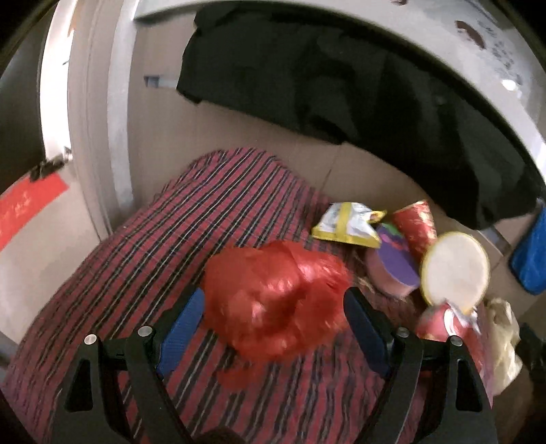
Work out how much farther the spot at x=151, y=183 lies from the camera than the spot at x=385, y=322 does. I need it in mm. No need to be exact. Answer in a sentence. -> The spot at x=151, y=183 is farther by 380 mm.
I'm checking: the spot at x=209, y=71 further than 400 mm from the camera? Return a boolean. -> false
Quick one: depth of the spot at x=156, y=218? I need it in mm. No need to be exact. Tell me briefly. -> Depth: 193 mm.
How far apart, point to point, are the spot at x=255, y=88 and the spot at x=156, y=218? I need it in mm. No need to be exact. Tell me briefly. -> Looks like 203 mm.
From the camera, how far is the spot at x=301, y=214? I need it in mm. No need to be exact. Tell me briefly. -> About 262 mm.
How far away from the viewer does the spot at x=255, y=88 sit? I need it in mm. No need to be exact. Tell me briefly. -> Estimated at 230 mm.
